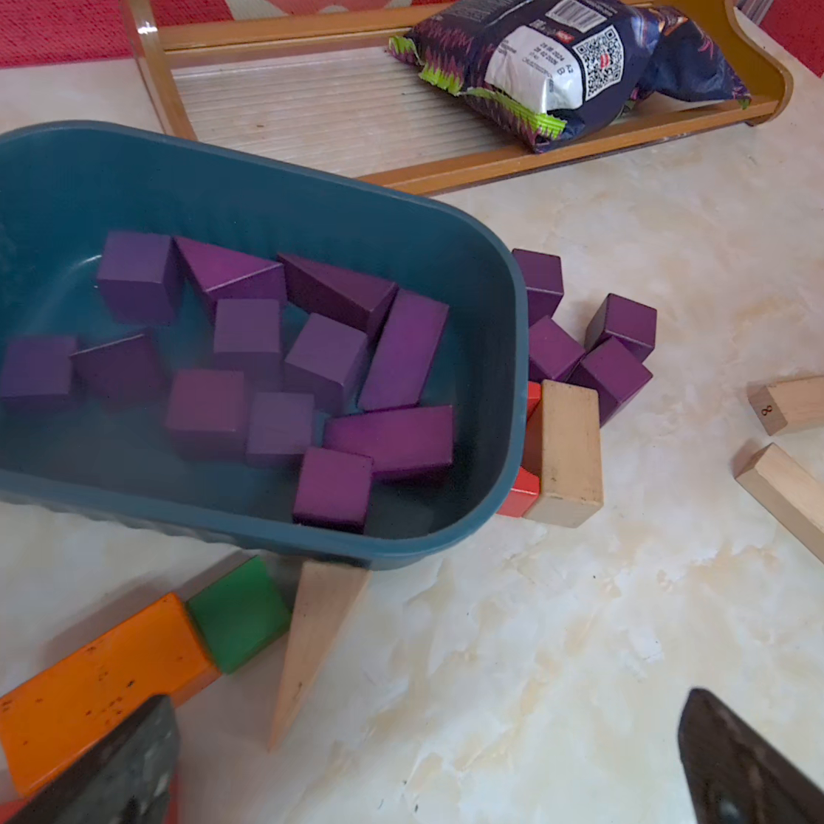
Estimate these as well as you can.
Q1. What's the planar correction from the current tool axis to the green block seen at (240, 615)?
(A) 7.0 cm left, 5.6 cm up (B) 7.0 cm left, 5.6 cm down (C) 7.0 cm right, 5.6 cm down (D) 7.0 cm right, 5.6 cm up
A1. (B)

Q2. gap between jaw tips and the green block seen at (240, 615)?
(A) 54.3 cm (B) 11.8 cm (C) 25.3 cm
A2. (B)

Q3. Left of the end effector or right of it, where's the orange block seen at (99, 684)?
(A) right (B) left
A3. (B)

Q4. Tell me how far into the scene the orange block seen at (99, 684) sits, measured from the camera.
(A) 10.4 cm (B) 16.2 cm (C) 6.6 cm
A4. (B)

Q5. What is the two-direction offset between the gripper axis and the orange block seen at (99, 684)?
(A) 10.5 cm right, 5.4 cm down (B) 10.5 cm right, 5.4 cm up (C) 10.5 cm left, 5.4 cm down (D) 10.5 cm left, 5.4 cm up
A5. (C)

